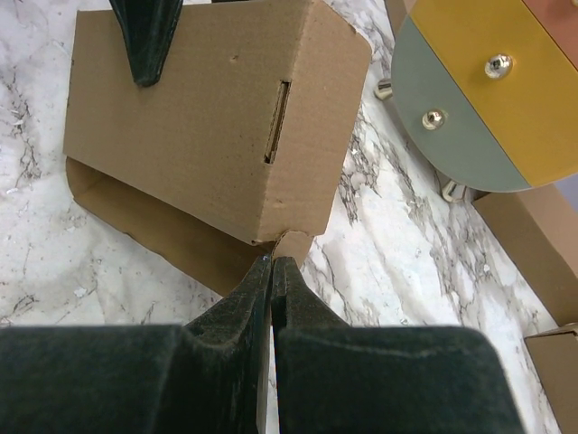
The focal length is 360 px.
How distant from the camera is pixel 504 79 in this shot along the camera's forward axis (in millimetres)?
320

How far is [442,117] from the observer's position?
0.374 m

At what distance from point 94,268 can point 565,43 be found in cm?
39.4

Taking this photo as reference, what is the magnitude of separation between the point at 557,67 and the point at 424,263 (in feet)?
0.675

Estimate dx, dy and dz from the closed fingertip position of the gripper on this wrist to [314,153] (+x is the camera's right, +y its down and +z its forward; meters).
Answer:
(0.017, -0.045, -0.001)

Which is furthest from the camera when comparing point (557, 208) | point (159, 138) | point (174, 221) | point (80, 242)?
point (557, 208)

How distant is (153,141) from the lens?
0.174 m

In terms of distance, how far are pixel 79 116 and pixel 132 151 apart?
66 mm

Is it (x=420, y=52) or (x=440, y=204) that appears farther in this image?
(x=440, y=204)

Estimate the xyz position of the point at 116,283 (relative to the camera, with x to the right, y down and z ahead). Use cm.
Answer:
(-11.8, 4.4, 23.9)

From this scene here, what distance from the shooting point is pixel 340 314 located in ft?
0.992

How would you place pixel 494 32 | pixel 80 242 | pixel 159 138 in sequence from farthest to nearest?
1. pixel 494 32
2. pixel 80 242
3. pixel 159 138

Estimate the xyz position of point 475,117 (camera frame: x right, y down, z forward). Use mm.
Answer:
(184, -100, 351)

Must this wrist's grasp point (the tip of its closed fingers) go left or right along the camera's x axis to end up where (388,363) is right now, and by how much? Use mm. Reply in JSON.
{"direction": "right", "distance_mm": 16}

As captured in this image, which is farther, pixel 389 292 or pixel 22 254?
pixel 389 292

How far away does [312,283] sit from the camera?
0.303m

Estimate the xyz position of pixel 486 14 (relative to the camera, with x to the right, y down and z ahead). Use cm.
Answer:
(17.6, -18.3, 31.5)

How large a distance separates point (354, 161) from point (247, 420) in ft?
1.118

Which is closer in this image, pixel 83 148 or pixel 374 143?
pixel 83 148

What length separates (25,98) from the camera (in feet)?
0.864

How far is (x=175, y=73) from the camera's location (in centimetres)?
16.2

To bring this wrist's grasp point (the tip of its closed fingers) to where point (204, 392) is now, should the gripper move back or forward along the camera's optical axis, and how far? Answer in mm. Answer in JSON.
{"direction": "back", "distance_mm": 108}

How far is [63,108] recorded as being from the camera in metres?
0.272

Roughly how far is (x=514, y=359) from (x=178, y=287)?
350mm

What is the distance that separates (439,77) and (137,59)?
309 mm

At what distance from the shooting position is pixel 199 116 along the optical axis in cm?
15.3

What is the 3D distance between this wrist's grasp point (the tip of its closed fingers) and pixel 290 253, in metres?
0.011
